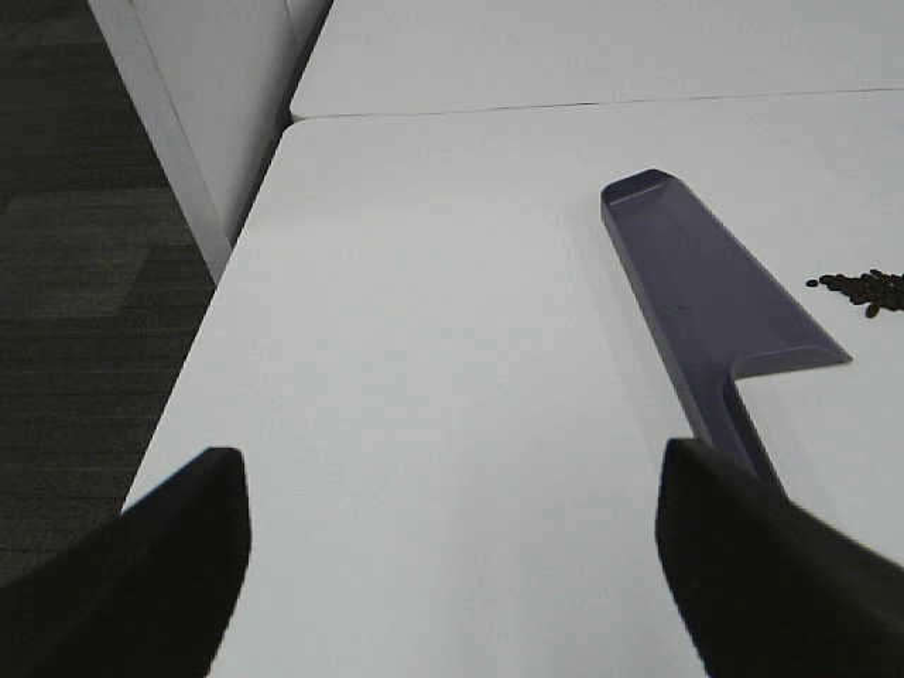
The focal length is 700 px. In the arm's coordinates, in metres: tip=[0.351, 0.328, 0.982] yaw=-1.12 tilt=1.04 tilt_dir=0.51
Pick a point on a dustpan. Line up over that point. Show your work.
Dustpan: pixel (714, 302)
Going straight down, the gripper lands: below the picture
Gap right in the picture ≈ 0.171 m
Gap up in the picture ≈ 0.270 m
Picture right, in the arm's axes = (cos(yaw), sin(yaw)) = (cos(-1.12), sin(-1.12)) = (0.436, -0.900)
Picture up, in the arm's axes = (-sin(yaw), cos(yaw)) = (0.900, 0.436)
Move = gap right × picture right + gap up × picture up = 0.171 × (0.436, -0.900) + 0.270 × (0.900, 0.436) = (0.318, -0.036) m
Goal = tip + move = (0.351, 0.328) + (0.318, -0.036) = (0.669, 0.292) m
Distance to move = √(0.318² + (-0.036)²) = 0.320 m
Already lined up (within 0.02 m)? 0.320 ≥ 0.02, so no
